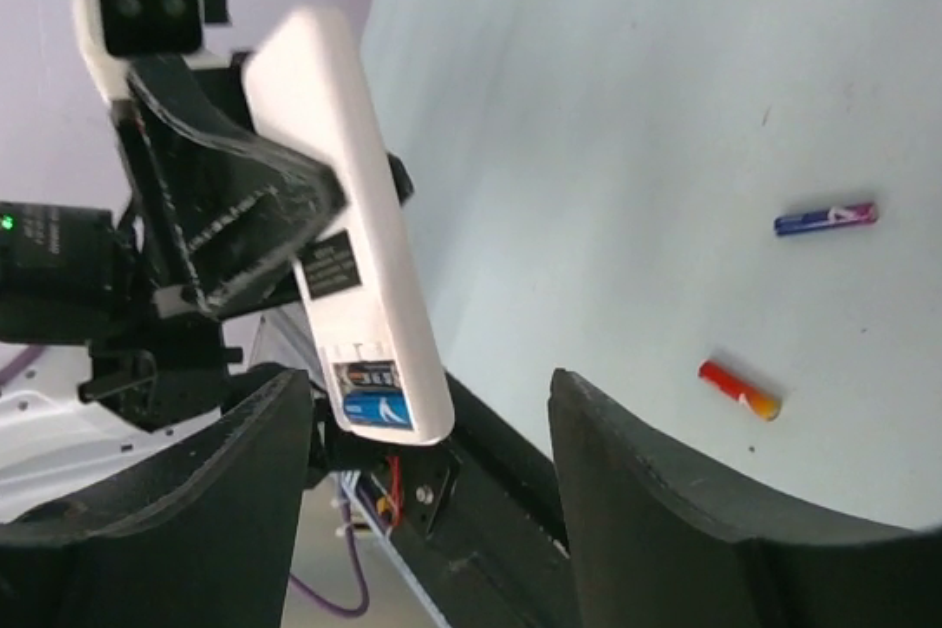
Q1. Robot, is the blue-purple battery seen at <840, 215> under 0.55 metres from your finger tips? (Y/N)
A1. Y

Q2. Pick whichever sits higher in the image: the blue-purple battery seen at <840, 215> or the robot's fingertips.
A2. the blue-purple battery seen at <840, 215>

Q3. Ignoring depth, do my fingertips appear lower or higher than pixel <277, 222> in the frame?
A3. lower

